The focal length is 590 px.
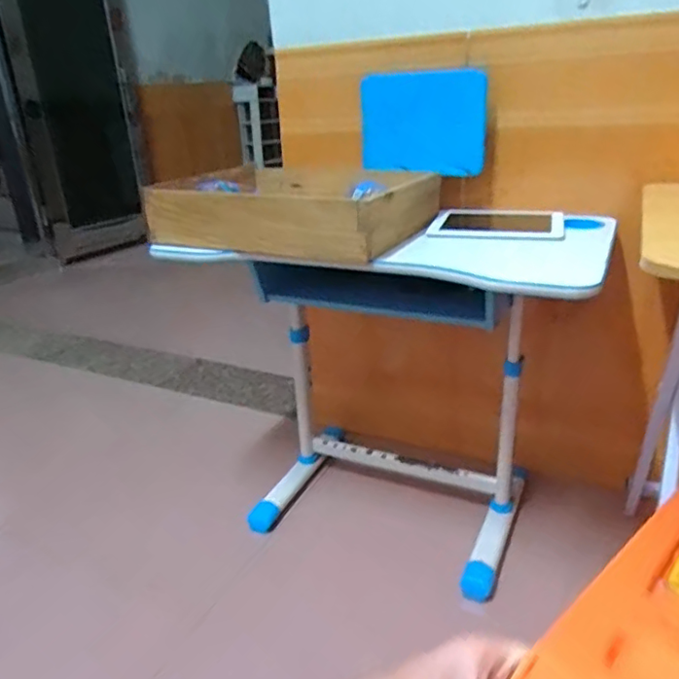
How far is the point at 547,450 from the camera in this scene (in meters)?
1.716

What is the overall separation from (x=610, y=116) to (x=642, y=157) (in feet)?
0.326

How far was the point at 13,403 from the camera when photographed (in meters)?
1.749

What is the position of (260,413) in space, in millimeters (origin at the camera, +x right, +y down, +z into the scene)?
(-253, 237, 1865)

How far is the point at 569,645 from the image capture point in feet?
1.044

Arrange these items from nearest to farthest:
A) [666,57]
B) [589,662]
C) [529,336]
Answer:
[589,662] < [666,57] < [529,336]

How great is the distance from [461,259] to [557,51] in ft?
1.362

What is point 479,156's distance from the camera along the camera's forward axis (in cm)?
116.6

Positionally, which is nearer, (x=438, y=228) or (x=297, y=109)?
(x=438, y=228)

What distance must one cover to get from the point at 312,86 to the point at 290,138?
13.6 centimetres

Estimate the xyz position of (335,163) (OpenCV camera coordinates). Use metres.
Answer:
(-0.010, -0.385, 1.284)

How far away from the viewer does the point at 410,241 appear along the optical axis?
1.031m

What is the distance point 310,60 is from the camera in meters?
1.189

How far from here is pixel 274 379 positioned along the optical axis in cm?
210.0

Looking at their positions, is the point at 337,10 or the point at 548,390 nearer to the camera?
the point at 337,10

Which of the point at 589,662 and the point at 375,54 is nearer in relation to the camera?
the point at 589,662

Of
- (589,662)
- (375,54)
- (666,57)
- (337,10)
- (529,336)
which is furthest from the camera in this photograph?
(529,336)

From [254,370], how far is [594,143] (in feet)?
4.551

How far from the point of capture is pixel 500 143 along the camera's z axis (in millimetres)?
1191

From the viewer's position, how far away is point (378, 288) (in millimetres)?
1161

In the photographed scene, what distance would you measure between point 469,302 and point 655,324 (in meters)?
0.406

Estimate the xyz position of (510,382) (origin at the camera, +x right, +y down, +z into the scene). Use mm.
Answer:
(343, 87, 1175)

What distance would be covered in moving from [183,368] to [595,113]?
1.668 m
